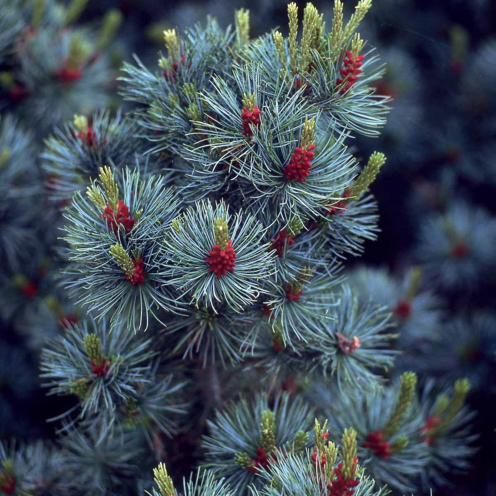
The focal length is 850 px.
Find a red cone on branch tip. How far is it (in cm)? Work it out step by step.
Position in the image: (349, 71)
Edges: (341, 93), (358, 55)
Apparent size = √((358 − 341)² + (93 − 55)²) = 42 px
Real size ≈ 3.1 cm
Distance from the camera = focal length × real size / apparent size = 850 × 3.1 / 42 = 62.7 cm
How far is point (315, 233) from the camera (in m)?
0.675
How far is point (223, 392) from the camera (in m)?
0.759
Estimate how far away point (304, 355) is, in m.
0.695
